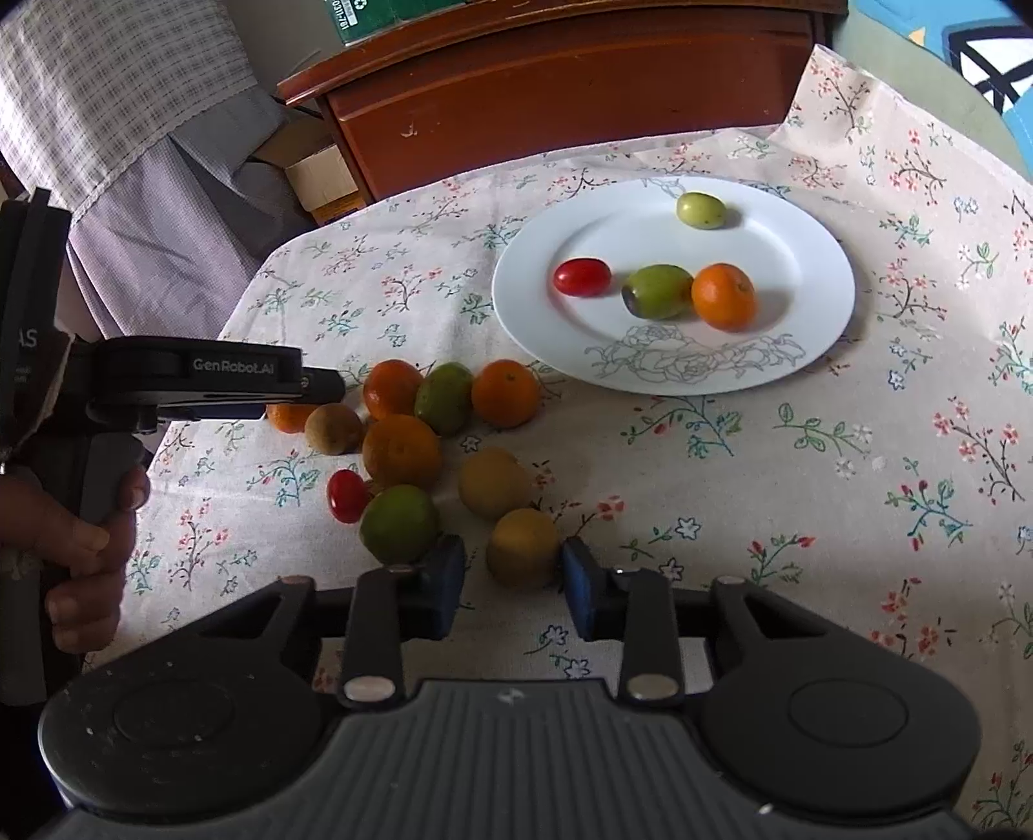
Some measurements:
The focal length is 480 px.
Question: Whats the length of the cherry tomato near (582,277)
Answer: Probably 3.2 centimetres.

Question: Please tell me whether the white plate near (820,336) or the yellow-brown round fruit near (521,546) is farther from the camera.
Answer: The white plate sits farther back.

